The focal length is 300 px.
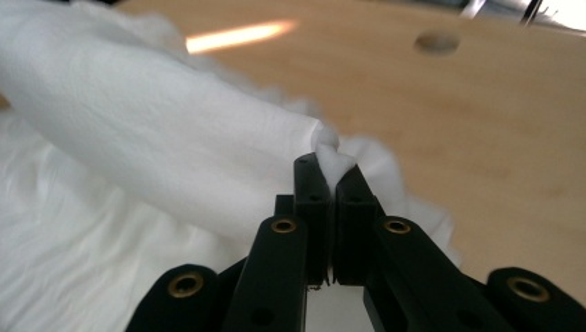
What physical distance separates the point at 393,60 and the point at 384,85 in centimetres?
4.8

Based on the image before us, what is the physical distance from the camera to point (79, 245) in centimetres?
22.4

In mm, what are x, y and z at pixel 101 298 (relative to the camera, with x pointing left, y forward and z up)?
(127, 198, -88)

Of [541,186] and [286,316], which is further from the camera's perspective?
[541,186]

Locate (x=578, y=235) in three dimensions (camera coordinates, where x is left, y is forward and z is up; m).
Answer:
(-0.185, 0.194, -0.045)

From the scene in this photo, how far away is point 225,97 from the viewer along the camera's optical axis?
0.15m

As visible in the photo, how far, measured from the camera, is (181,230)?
0.717ft

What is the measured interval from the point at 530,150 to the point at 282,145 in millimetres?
223

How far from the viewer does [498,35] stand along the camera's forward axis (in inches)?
13.83

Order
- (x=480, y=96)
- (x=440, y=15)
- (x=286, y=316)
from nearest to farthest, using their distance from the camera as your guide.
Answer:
(x=286, y=316) → (x=480, y=96) → (x=440, y=15)

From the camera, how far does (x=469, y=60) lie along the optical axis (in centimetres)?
32.6

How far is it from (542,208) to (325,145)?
0.19 metres

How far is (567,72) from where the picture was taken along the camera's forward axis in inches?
11.61

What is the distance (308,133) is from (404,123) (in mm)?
176

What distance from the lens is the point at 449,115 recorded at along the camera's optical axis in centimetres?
27.4

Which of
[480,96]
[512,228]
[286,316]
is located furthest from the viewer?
[480,96]

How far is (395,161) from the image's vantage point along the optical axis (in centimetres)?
24.7

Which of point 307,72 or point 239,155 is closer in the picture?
point 239,155

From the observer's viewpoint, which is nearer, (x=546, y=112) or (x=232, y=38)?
(x=546, y=112)

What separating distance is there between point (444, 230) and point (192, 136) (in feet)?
0.57

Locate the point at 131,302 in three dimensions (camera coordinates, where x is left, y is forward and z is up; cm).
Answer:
(10.4, 19.3, -8.8)

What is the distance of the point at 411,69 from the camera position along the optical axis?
1.067 feet

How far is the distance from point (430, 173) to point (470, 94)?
112 mm
